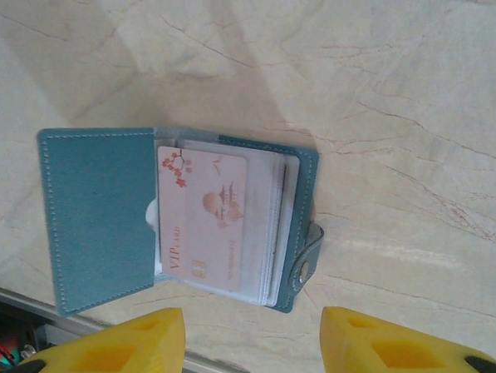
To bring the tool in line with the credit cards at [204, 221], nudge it left.
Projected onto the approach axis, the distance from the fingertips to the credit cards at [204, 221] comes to 101 mm.
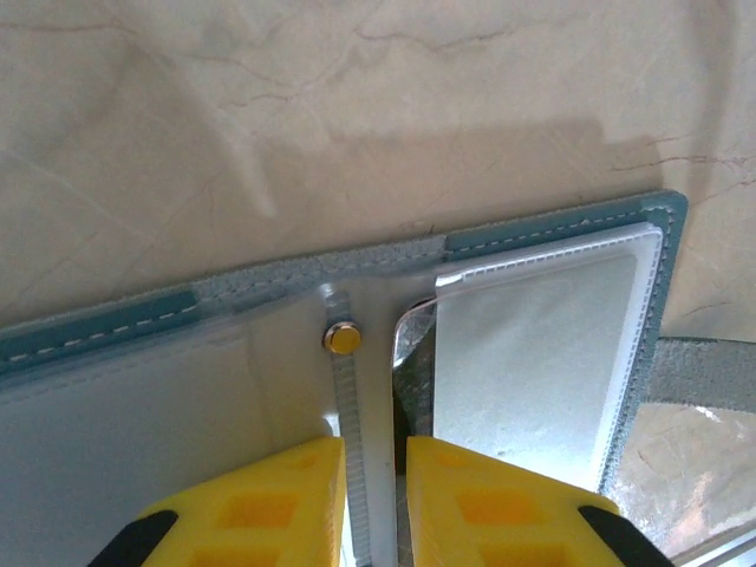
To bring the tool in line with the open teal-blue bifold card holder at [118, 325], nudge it left.
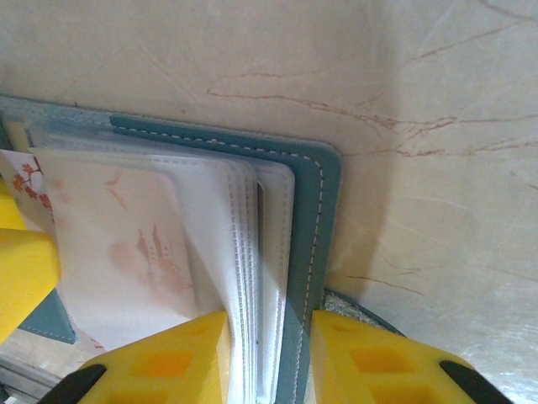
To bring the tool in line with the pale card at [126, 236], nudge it left.
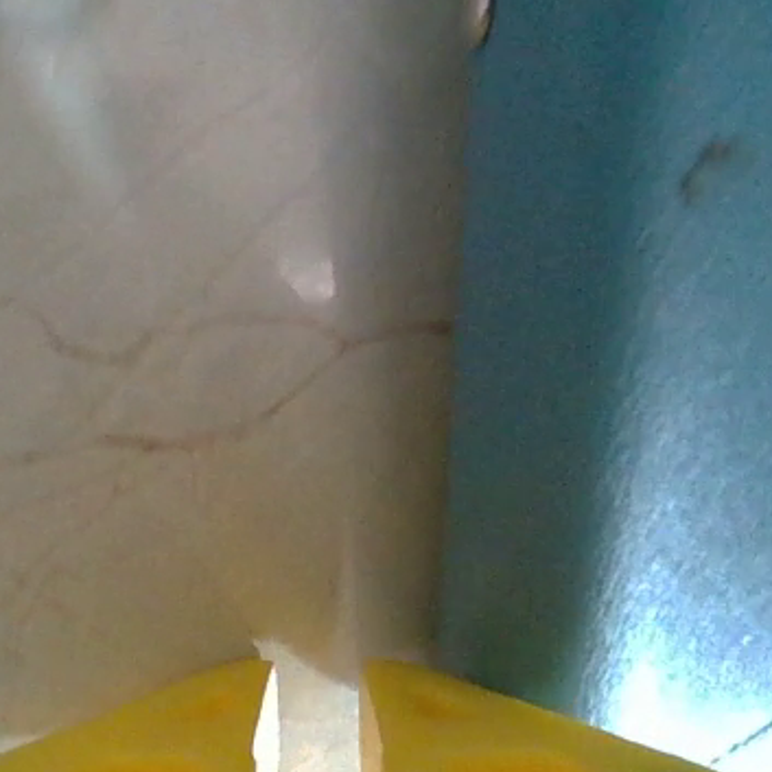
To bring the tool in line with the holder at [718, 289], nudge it right.
